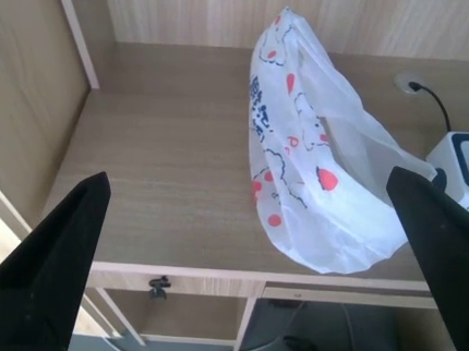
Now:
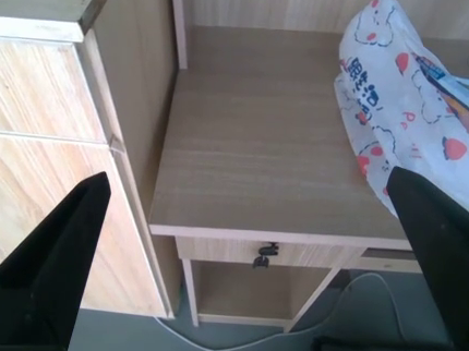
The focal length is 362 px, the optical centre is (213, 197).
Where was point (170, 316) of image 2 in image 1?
[116, 336]
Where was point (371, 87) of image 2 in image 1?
[263, 108]
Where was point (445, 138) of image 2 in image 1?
[318, 168]
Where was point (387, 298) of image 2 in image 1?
[342, 315]
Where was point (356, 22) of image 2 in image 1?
[263, 39]
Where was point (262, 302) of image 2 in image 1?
[208, 321]
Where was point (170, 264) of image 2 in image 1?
hidden
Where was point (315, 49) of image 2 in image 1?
[237, 67]
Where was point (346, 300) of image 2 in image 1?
[299, 318]
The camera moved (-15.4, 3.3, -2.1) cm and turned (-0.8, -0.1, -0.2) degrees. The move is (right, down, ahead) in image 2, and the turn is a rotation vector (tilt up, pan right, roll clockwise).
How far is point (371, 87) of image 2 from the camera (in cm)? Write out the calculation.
In image 1: (263, 108)
Lens distortion: small
With the camera's turn undone = (263, 108) rotated by (0.8, 0.1, 0.2) degrees = (264, 103)
Disparity in x = 264 − 371 = -107 px
Pixels from centre = 264 − 213 = 51 px
Depth = (focal length × move right − pixels from centre × move ahead) ÷ disparity = (362 × (-15.4) − 51 × (-2.1)) ÷ (-107) = (-5574.8 − (-107.1)) ÷ (-107) = -5467.7 ÷ (-107) = 51.1 cm
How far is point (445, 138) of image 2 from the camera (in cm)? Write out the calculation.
In image 1: (318, 168)
Lens distortion: small
With the camera's turn undone = (318, 168) rotated by (0.8, 0.1, 0.2) degrees = (319, 163)
Disparity in x = 319 − 445 = -126 px
Pixels from centre = 319 − 213 = 106 px
Depth = (focal length × move right − pixels from centre × move ahead) ÷ disparity = (362 × (-15.4) − 106 × (-2.1)) ÷ (-126) = (-5574.8 − (-222.6)) ÷ (-126) = -5352.2 ÷ (-126) = 42.5 cm
